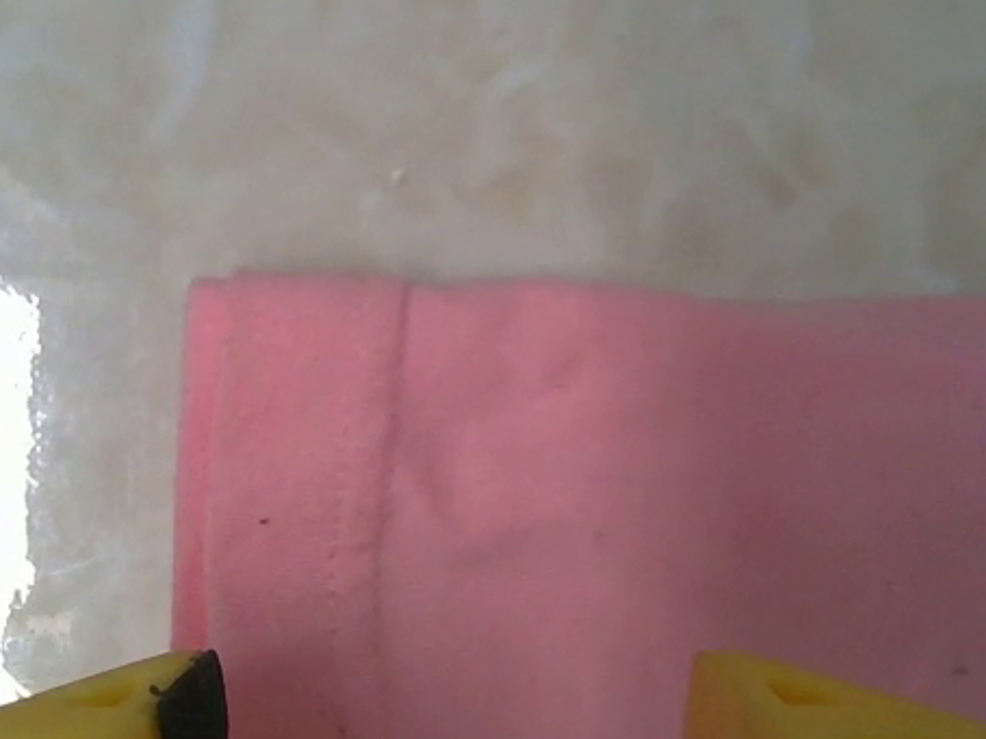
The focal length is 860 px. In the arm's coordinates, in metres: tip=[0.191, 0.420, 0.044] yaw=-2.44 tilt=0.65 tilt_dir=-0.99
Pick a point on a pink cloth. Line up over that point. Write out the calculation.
Pink cloth: pixel (477, 510)
Going straight down, the gripper lands at: (435, 657)
Error right in the picture ~ 0.006 m
Error up in the picture ~ 0.021 m
Picture right, in the arm's axes = (cos(yaw), sin(yaw)) = (cos(-2.44), sin(-2.44)) = (-0.764, -0.645)
Picture up, in the arm's axes = (-sin(yaw), cos(yaw)) = (0.645, -0.764)
Move = error right * picture right + error up * picture up = 0.006 * (-0.764, -0.645) + 0.021 * (0.645, -0.764) = (0.009, -0.020) m
Goal = tip + move = (0.191, 0.420) + (0.009, -0.020) = (0.200, 0.400) m
Length of the move = sqrt(0.009**2 + (-0.020)**2) = 0.022 m
Lined up before the move (within 0.02 m)? 0.022 >= 0.02, so no
